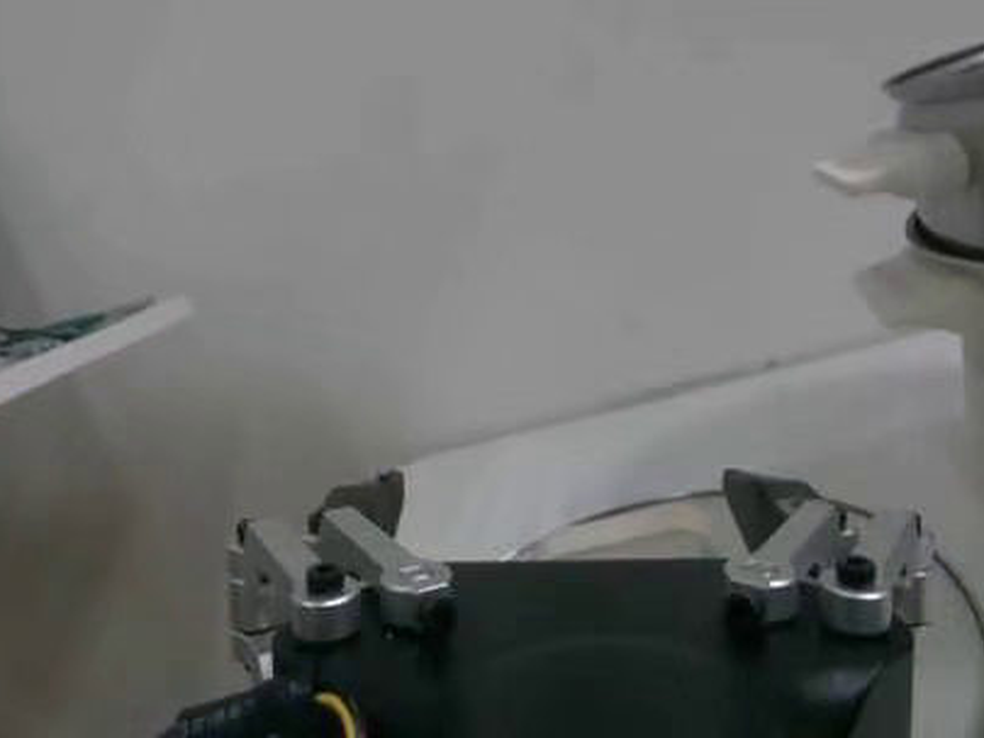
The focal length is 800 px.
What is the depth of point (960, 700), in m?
0.30
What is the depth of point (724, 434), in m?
0.58
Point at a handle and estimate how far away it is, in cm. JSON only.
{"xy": [909, 164], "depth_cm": 31.9}
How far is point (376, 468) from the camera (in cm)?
76.8
